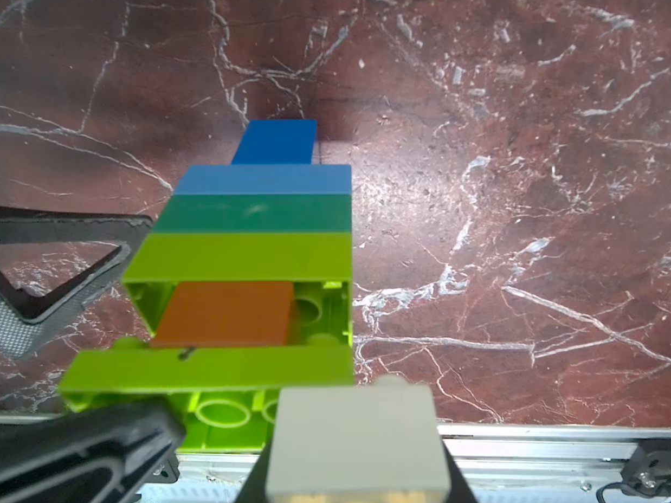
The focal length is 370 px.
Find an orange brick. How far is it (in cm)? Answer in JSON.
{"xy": [218, 314], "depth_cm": 9.3}
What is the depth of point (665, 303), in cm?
23.4
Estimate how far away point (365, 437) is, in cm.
6.9
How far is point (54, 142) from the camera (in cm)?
19.1
